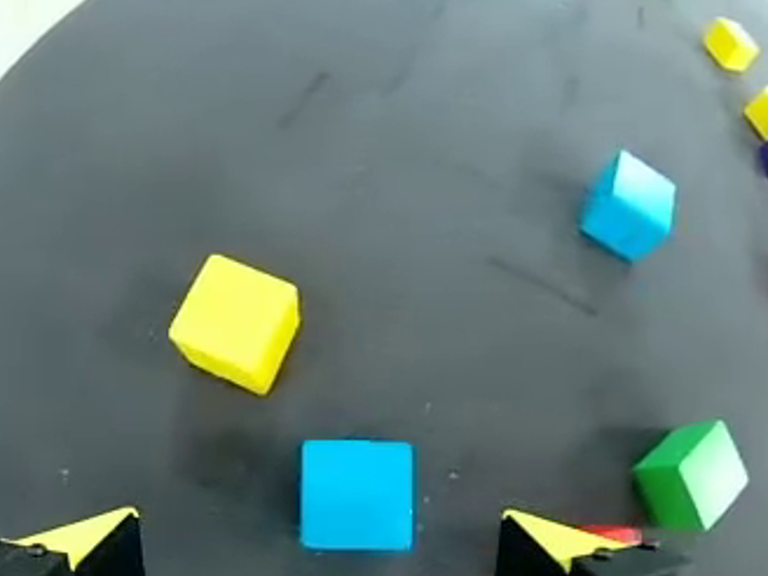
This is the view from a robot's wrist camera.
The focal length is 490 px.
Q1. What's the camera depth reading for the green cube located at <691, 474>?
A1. 0.128 metres

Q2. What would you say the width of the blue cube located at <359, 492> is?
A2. 0.031 metres

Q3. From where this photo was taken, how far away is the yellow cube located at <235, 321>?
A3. 0.143 metres

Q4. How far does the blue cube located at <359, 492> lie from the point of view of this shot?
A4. 0.129 metres

